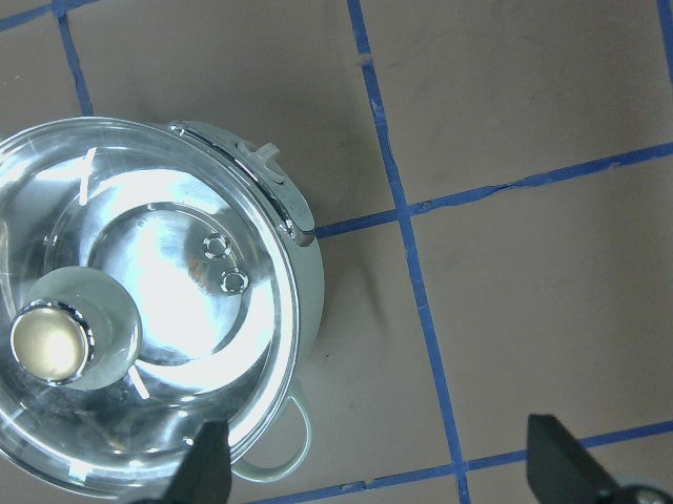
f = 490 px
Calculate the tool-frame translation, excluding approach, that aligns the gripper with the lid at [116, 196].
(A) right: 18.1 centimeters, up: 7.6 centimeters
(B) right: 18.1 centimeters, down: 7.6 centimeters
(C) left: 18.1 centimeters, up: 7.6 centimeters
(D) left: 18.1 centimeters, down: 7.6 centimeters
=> C
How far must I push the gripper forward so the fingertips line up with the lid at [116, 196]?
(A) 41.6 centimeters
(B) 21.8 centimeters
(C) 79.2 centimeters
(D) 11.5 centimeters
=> B
